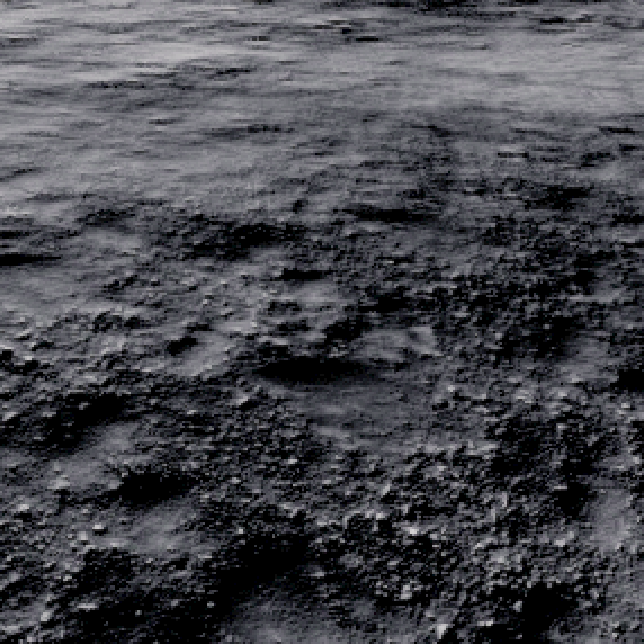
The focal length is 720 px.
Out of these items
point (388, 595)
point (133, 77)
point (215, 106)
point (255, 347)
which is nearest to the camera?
point (388, 595)

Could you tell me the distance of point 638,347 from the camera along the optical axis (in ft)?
31.9

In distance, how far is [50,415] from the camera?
6.91 m

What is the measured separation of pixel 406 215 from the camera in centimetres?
1169

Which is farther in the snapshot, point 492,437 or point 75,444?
point 492,437

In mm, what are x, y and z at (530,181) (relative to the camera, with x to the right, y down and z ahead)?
(3557, -2549, 13258)

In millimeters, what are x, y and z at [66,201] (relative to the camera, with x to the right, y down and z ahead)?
(-3954, -1844, 10514)

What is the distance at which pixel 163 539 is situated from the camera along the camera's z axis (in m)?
6.24

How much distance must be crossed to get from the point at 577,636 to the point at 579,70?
1594 centimetres

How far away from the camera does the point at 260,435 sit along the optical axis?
7.38 metres

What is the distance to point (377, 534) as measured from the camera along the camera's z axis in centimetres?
684

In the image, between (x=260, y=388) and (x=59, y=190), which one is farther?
(x=59, y=190)

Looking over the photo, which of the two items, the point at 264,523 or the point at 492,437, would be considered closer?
the point at 264,523

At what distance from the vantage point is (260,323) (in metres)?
8.83

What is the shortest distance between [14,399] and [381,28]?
1773 cm

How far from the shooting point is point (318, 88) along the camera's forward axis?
16145 mm

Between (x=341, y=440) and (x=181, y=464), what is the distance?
1.66 m

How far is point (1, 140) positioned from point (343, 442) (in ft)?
27.9

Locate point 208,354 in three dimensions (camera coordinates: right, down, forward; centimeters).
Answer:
(-131, 34, 814)

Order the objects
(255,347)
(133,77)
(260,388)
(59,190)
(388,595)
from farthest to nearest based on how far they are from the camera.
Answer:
(133,77)
(59,190)
(255,347)
(260,388)
(388,595)

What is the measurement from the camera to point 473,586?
6.64 m

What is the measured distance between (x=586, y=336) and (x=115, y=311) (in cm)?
581

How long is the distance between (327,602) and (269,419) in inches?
74.8
